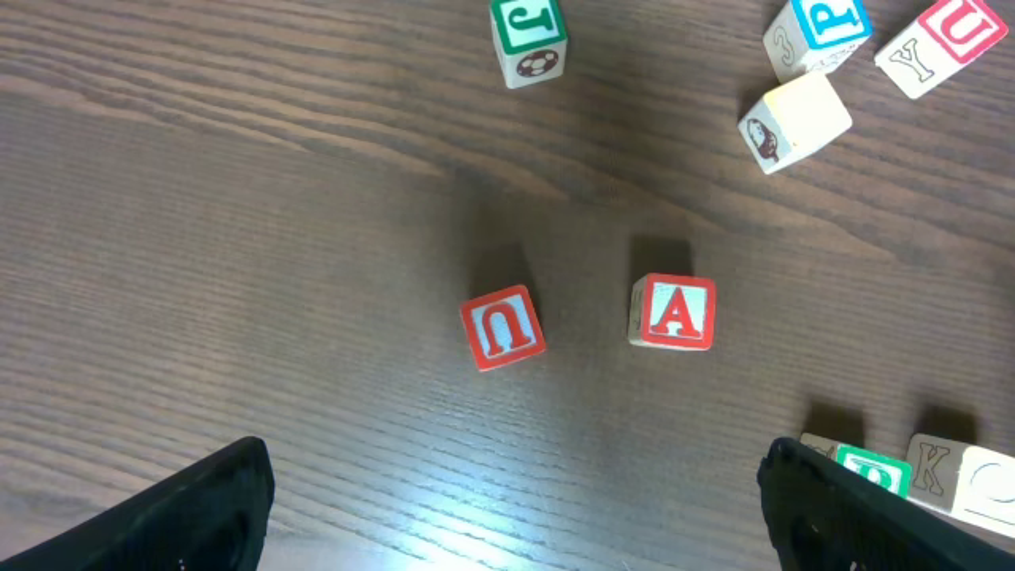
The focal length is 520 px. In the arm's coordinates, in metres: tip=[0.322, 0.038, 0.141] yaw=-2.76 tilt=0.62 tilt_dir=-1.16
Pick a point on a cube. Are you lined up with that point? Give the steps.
Cube: at (519, 38)
Where the gripper would land if it went straight down: (514, 409)
Error right in the image ≈ 0.001 m
Error up in the image ≈ 0.167 m
Image right, in the arm's axes = (cos(yaw), sin(yaw)) = (cos(-2.76), sin(-2.76)) = (-0.928, -0.372)
Image up, in the arm's axes = (-sin(yaw), cos(yaw)) = (0.372, -0.928)
Move = error right × image right + error up × image up = 0.001 × (-0.928, -0.372) + 0.167 × (0.372, -0.928) = (0.061, -0.155) m
Target = tip + move = (0.322, 0.038) + (0.061, -0.155) = (0.383, -0.117) m
Distance to move = √(0.061² + (-0.155)²) = 0.167 m
Lined up (within 0.02 m)? 0.167 ≥ 0.02, so no
